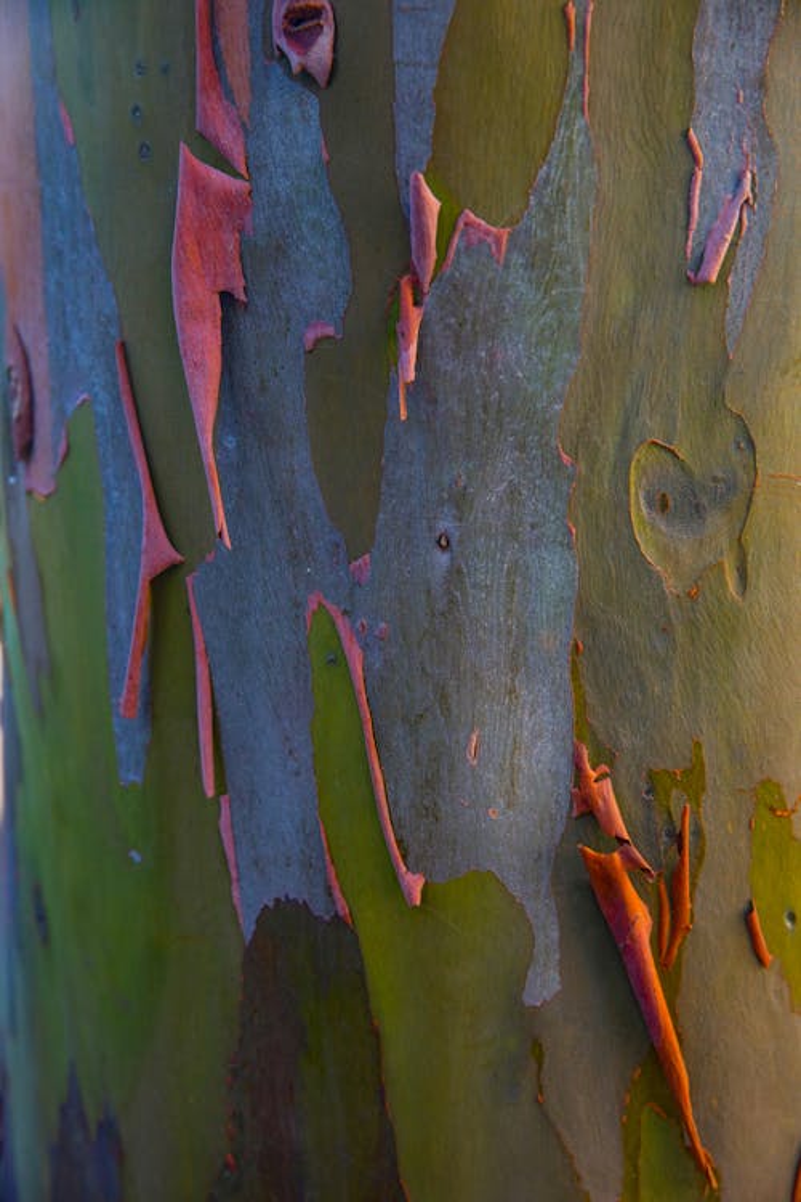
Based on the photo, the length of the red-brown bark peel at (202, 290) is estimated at 0.125 meters.
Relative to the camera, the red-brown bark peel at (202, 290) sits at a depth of 0.561 meters.
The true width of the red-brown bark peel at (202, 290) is 0.023 meters.
